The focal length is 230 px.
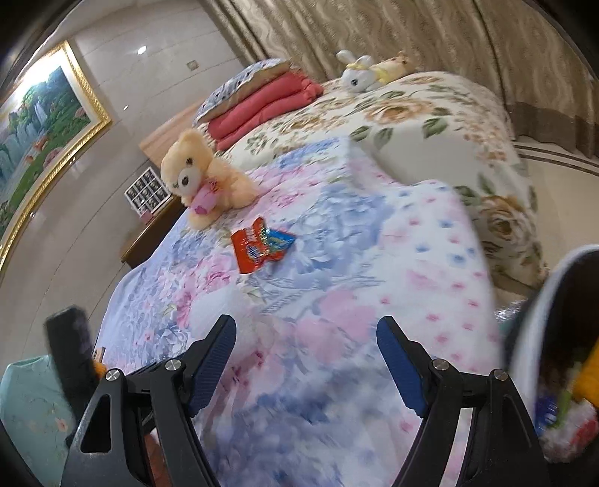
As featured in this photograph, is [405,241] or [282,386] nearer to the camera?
[282,386]

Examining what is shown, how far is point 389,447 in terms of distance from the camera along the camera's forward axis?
103 millimetres

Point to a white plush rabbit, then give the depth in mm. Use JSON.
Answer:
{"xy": [357, 75], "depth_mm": 650}

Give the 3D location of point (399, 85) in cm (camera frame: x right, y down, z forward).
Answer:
(30.3, -55.1, 53.8)

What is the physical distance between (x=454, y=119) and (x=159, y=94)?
1796 millimetres

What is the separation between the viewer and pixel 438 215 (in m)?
0.209

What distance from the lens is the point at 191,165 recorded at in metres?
0.371

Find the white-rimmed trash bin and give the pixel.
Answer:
[535,329]

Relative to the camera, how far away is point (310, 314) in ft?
0.688

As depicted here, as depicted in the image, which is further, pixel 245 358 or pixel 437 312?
pixel 245 358

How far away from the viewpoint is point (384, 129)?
44.6 centimetres

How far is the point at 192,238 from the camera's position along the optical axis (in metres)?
0.493

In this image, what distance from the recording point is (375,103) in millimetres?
495

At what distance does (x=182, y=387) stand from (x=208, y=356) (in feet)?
0.060

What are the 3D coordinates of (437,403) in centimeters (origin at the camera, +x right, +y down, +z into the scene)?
(4.2, 4.6, 5.3)

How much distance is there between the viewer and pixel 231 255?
0.350 metres

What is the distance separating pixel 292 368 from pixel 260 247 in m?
0.151

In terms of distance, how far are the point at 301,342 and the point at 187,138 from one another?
411 millimetres

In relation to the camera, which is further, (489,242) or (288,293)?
(489,242)
